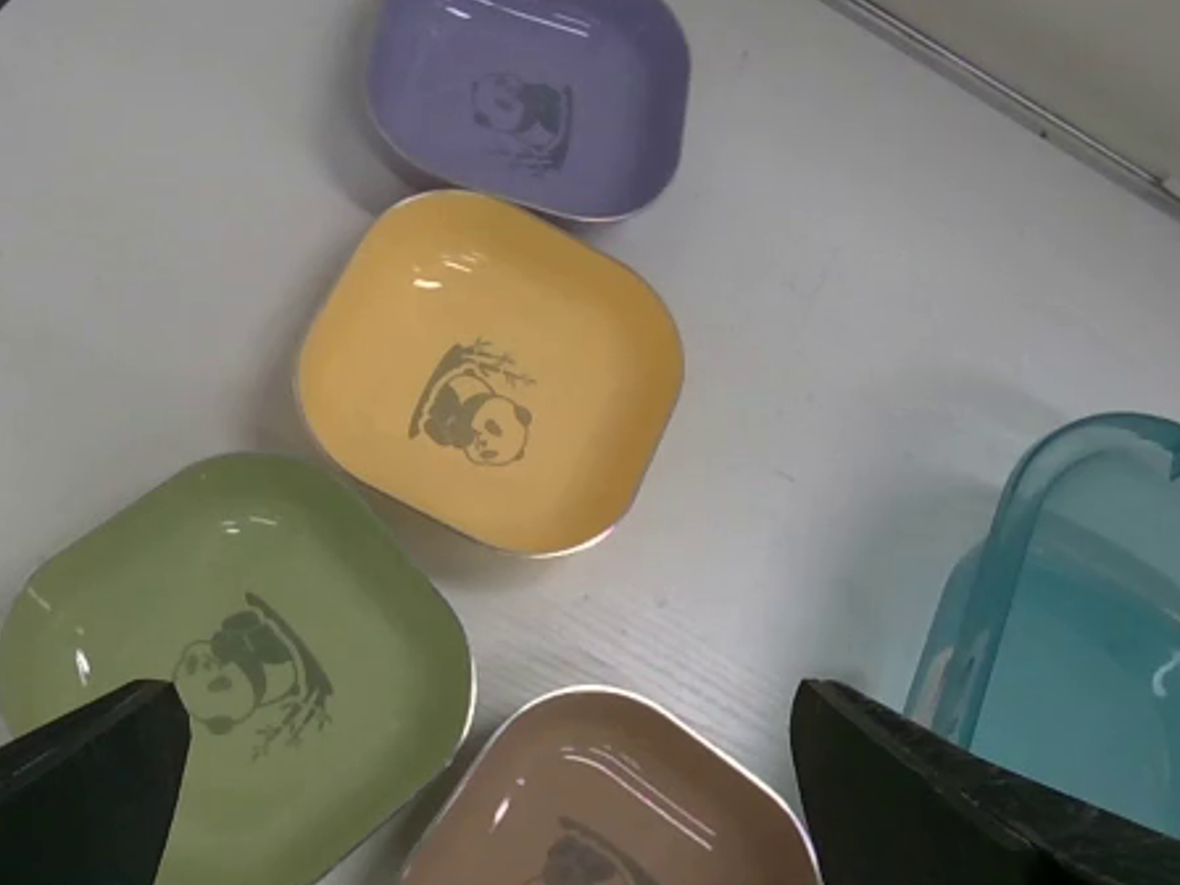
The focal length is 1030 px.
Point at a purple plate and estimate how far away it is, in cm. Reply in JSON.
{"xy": [530, 69], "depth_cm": 48.5}
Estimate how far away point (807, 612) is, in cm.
44.8
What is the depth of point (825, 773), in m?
0.14
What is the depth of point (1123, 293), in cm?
54.7
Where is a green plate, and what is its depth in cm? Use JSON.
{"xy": [248, 583], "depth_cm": 39.0}
